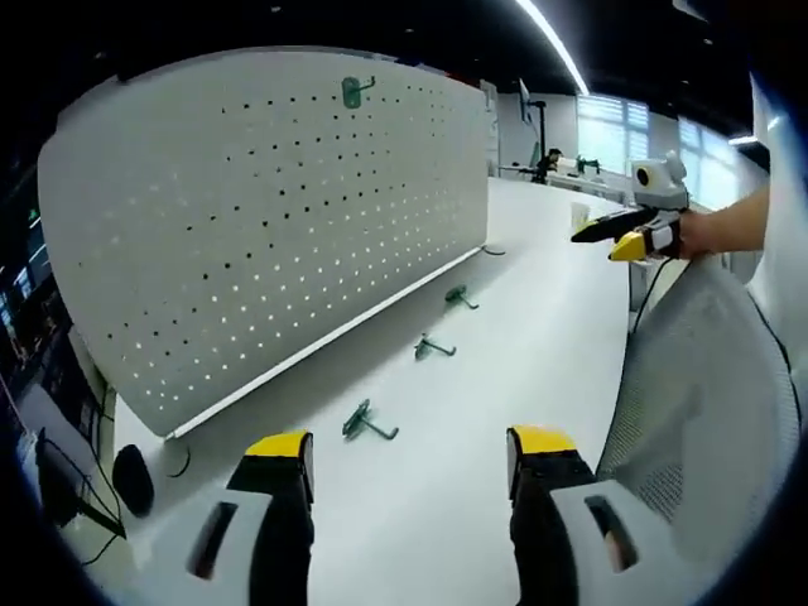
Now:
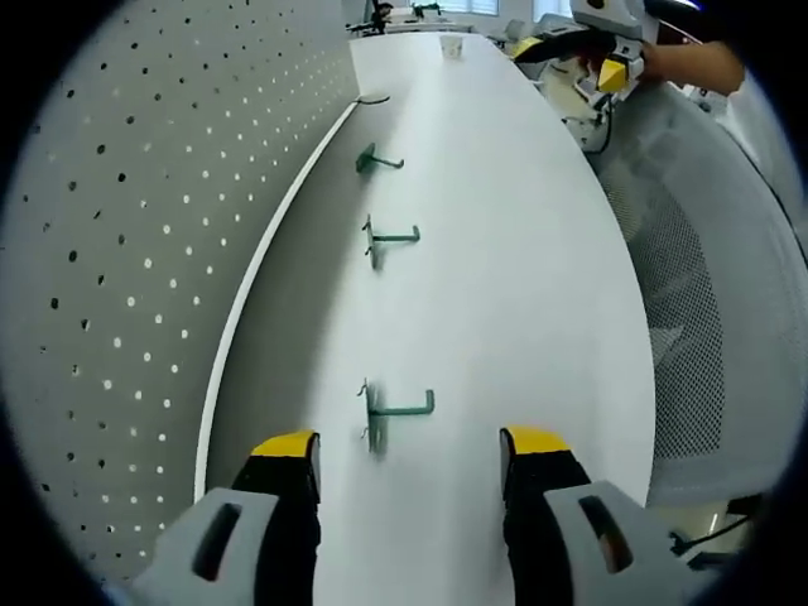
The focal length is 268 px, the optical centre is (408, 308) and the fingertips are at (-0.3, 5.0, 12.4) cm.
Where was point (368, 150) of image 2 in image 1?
[458, 288]
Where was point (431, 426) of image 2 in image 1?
[390, 447]
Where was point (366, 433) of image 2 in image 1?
[349, 427]
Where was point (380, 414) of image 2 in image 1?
[363, 421]
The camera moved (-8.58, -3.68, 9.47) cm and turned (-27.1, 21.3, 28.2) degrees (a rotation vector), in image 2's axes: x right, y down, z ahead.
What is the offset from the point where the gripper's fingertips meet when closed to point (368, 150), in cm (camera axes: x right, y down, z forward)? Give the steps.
Match in image 1: (458, 288)
Lens distortion: too large to triangulate
Depth by eye: about 25.1 cm
Right of the camera: about -4.3 cm
Down from the camera: about -17.0 cm
Offset = (right, down, depth) - fingertips = (-4.3, -17.0, 25.1) - (-0.3, 5.0, 12.4) = (-4.0, -22.0, 12.7) cm
Would the fingertips close on that exact spot? no
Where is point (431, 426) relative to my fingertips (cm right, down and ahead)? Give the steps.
Match in image 1: (390, 447)
Lens distortion: small
Without the rotation = (390, 447) rotated by (27.1, -21.3, -28.2) degrees = (330, 333)
Shift in x = 330 - 431 = -101 px
Pixels from centre = 330 - 408 = -78 px
Depth = (focal length * move right - pixels from centre * move ahead) / shift = (268 * (-8.58) - (-78) * 9.47) / (-101) = (-2299.44 - (-738.66)) / (-101) = -1560.78 / (-101) = 15.5 cm
Right of the camera: about 1.4 cm
Down from the camera: about 7.3 cm
Offset = (right, down, depth) - fingertips = (1.4, 7.3, 15.5) - (-0.3, 5.0, 12.4) = (1.7, 2.3, 3.1) cm
Would the fingertips close on that exact spot? no
